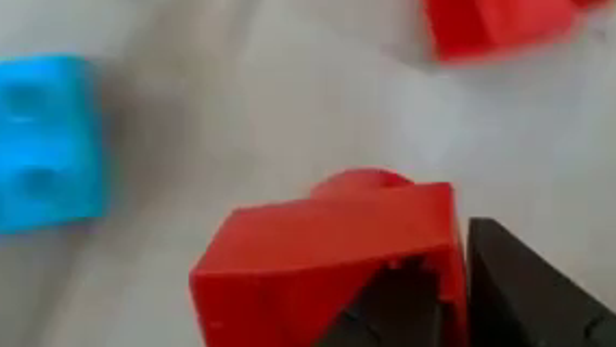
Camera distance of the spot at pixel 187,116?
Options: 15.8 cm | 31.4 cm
15.8 cm
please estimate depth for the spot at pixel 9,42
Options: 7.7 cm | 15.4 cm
15.4 cm
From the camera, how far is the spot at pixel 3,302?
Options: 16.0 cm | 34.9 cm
16.0 cm
